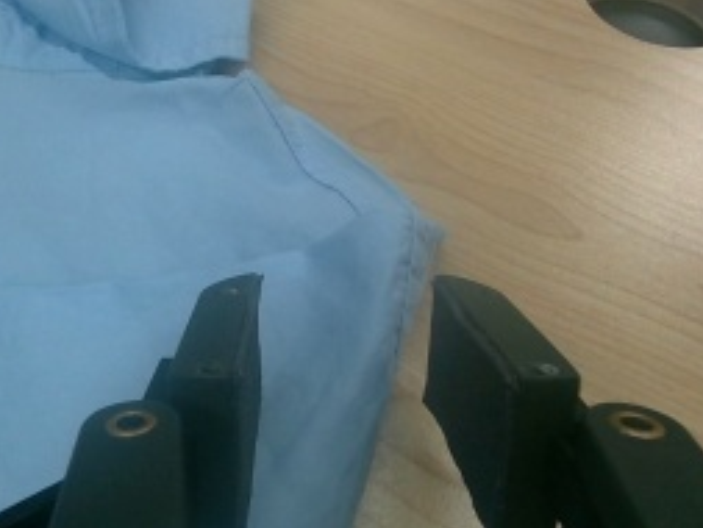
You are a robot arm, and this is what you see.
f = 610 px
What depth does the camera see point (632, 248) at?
15.1 cm.
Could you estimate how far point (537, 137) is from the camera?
16.9 cm.
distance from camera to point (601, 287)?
14.4 cm.
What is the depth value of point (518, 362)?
7.4 cm.
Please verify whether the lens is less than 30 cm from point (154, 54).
Yes.
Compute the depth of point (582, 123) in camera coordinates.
17.3 cm.
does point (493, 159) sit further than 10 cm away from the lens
Yes.
